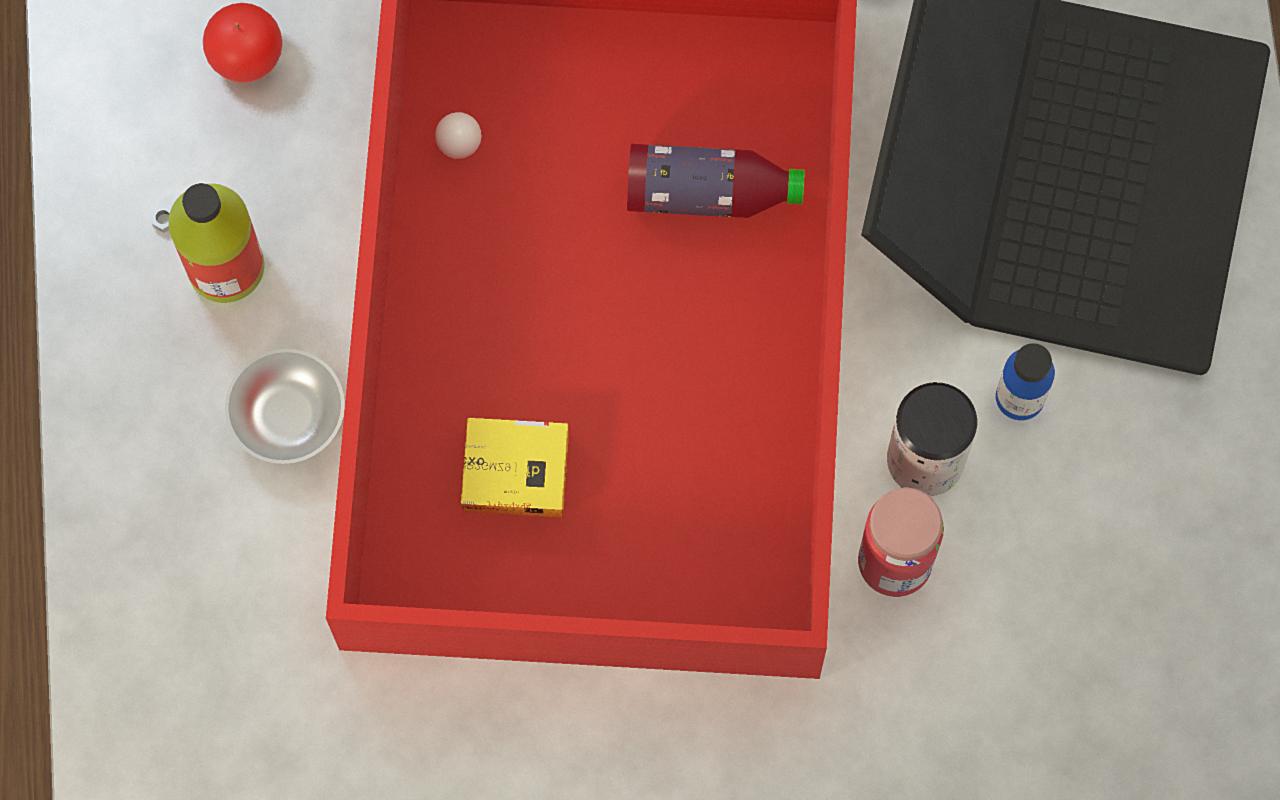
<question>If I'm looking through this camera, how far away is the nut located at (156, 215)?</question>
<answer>2.87 m</answer>
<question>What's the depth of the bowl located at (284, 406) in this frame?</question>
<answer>2.83 m</answer>
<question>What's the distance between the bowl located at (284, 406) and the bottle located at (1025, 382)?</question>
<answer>0.63 m</answer>
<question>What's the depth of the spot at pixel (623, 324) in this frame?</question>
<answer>2.85 m</answer>
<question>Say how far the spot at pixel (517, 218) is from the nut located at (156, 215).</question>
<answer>0.31 m</answer>
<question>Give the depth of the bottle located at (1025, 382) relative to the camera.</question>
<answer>2.74 m</answer>
